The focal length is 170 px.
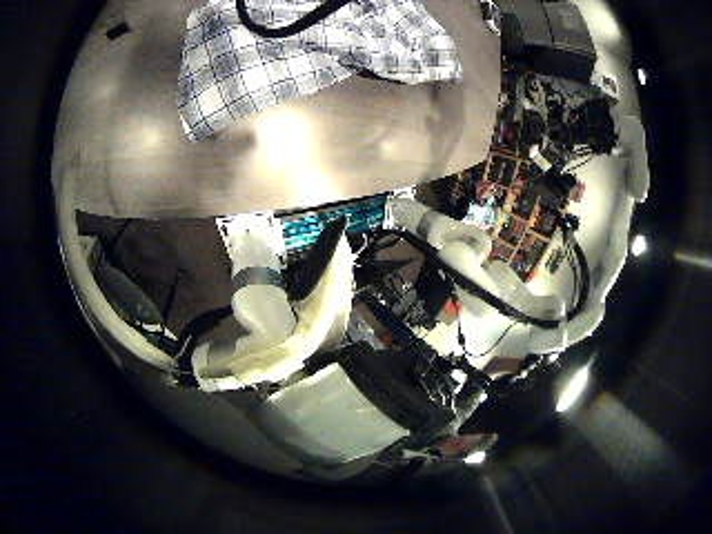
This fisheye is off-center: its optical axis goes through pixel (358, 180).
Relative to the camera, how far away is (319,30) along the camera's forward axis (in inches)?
6.22

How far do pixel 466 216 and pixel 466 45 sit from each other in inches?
57.77

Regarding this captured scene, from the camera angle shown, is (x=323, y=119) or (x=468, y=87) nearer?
(x=323, y=119)

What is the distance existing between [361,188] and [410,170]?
0.151 meters

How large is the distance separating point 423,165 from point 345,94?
0.291m

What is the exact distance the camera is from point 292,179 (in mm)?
270

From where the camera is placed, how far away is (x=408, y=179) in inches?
16.90

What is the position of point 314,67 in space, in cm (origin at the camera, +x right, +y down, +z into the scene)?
(-6.2, -15.9, 20.6)

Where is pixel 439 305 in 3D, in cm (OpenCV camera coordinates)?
(139.2, 216.9, 228.2)

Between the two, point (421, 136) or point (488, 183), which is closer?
point (421, 136)

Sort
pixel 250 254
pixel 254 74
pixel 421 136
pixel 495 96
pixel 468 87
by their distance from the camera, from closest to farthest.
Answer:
pixel 254 74 → pixel 250 254 → pixel 421 136 → pixel 468 87 → pixel 495 96

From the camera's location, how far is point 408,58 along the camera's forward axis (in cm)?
24.7

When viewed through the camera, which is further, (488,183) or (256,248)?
(488,183)

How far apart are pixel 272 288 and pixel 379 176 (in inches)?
11.72

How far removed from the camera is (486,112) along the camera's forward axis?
60.9 cm

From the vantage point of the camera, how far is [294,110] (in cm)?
23.7

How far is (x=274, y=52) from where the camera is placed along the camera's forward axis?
0.556 ft

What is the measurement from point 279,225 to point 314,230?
100 millimetres

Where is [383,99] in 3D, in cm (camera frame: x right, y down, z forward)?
(5.0, -16.2, 31.4)

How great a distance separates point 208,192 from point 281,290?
0.195 m

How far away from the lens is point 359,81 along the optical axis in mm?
276

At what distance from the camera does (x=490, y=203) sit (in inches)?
56.32

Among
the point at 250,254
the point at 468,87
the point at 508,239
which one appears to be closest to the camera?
the point at 250,254
